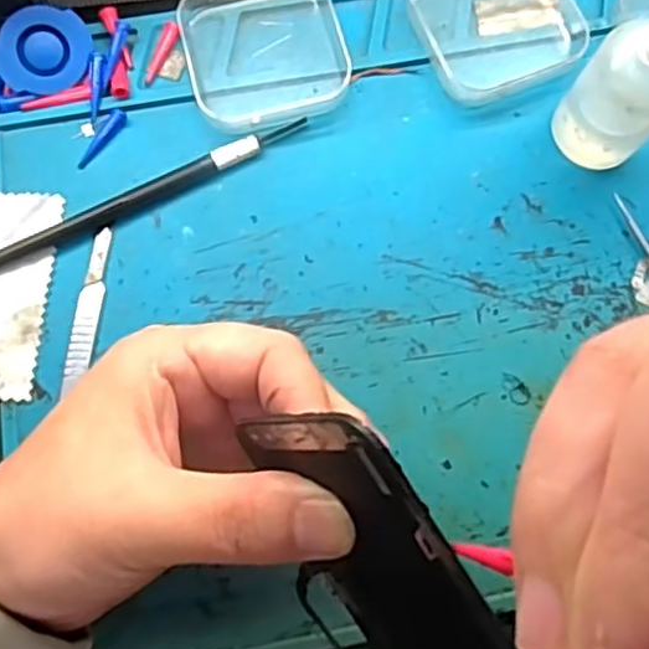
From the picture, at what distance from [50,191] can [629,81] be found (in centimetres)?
21.8

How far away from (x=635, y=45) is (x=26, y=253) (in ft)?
0.761

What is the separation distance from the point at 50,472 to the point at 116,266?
0.100m

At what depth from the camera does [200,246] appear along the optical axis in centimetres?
30.0

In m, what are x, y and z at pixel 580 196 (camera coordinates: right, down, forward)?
(0.102, -0.052, 0.304)

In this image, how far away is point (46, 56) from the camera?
29.7 cm

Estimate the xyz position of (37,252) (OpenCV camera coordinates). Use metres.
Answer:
(-0.111, -0.029, 0.296)

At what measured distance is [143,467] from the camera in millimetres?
214

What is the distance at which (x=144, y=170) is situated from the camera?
0.304 metres

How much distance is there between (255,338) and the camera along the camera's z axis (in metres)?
0.228

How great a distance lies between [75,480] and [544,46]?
243mm

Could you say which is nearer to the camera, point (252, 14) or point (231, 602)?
point (231, 602)

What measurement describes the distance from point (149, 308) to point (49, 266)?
0.042m

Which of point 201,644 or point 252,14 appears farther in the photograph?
point 252,14

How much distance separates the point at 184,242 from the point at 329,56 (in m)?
0.097

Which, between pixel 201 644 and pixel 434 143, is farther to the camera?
pixel 434 143

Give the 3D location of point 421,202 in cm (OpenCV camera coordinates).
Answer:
(3.8, -5.0, 30.4)

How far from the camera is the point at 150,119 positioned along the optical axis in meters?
0.308

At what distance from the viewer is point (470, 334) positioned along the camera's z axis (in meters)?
0.295

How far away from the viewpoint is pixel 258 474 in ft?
0.674

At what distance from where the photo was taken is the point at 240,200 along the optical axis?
0.302 metres
